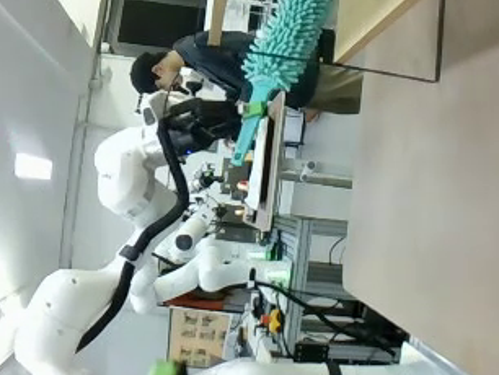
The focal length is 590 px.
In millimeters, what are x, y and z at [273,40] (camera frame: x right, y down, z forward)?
(38, -246, 969)

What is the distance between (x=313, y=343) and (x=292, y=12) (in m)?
1.72

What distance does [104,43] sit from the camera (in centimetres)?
596.1

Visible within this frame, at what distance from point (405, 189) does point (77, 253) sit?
17.520 ft

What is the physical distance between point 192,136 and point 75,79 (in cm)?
498.3

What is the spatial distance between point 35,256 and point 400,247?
14.595 feet

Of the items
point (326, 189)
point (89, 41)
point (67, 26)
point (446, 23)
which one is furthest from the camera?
point (89, 41)

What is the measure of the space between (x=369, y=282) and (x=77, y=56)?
5.11 m

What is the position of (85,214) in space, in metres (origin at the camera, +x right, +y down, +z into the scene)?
(-1.634, 0.264, 5.776)

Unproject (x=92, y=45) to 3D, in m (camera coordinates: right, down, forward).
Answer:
(-1.598, -1.445, 5.781)

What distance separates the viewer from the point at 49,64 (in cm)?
471.2

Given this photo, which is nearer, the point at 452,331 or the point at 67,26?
the point at 452,331

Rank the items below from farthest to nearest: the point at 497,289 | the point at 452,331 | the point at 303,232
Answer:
the point at 303,232, the point at 452,331, the point at 497,289

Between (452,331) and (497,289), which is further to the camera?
(452,331)

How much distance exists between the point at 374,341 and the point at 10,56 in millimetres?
3007

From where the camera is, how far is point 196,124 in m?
0.95

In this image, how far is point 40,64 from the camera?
4.44 m

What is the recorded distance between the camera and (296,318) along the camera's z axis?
235.5 centimetres

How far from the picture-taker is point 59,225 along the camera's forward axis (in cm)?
554.1

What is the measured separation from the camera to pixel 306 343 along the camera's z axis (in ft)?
7.86

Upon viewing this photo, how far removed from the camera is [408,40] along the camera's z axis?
95.3cm

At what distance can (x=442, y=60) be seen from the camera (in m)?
0.81

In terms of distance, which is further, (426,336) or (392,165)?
(392,165)
